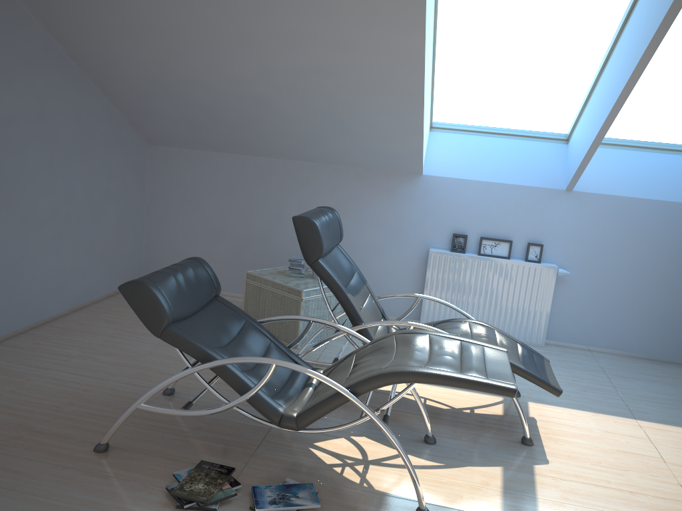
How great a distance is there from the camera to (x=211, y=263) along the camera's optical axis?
6.30 metres

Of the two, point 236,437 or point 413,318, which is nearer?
point 236,437

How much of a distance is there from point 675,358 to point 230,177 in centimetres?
468

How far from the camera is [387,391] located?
14.0ft

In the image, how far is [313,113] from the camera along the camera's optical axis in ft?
16.4

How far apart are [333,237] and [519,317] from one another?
2.38 metres

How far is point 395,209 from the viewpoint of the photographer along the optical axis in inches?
229

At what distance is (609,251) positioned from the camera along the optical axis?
5.52m

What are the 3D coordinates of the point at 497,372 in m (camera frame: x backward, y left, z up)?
(-2.97, -0.79, -0.59)

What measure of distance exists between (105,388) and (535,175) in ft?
13.5

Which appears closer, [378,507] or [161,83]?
[378,507]

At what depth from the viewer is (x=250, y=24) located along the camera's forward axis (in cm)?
401

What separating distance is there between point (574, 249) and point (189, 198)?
153 inches

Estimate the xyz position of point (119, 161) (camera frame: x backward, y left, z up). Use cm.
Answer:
(-573, 215, 91)

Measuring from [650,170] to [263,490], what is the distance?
4.58m

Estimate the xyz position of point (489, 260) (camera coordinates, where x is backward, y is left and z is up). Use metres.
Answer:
(-5.61, -1.41, -0.05)

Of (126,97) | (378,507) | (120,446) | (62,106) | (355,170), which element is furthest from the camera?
(355,170)

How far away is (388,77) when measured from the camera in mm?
4303

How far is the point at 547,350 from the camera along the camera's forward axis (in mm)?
5580

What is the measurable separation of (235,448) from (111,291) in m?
3.19

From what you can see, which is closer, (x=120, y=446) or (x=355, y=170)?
(x=120, y=446)

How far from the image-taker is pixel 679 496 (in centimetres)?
327

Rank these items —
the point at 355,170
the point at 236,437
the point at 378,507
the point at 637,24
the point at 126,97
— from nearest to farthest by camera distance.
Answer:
the point at 378,507, the point at 236,437, the point at 637,24, the point at 126,97, the point at 355,170
